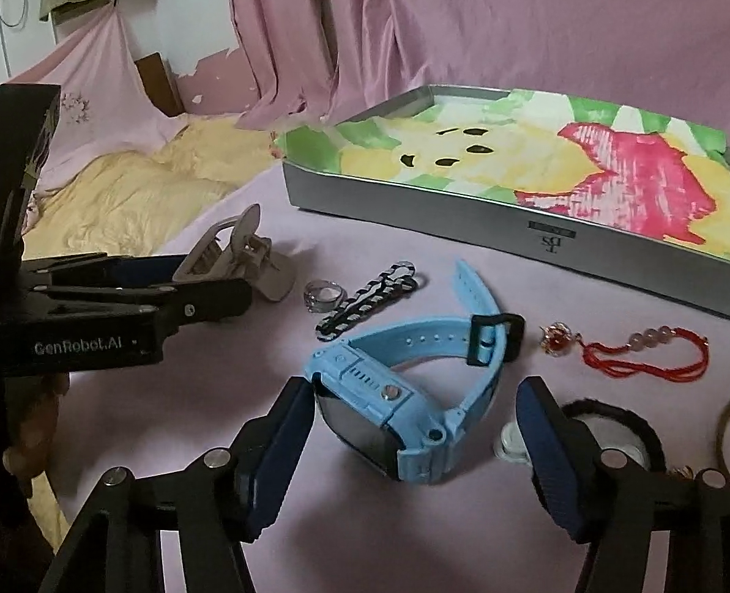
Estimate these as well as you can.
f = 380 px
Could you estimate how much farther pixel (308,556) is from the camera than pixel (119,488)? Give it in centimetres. 4.4
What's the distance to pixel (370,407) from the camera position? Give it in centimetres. 10.7
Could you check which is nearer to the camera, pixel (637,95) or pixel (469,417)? pixel (469,417)
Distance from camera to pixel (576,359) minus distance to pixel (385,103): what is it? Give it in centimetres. -20.2
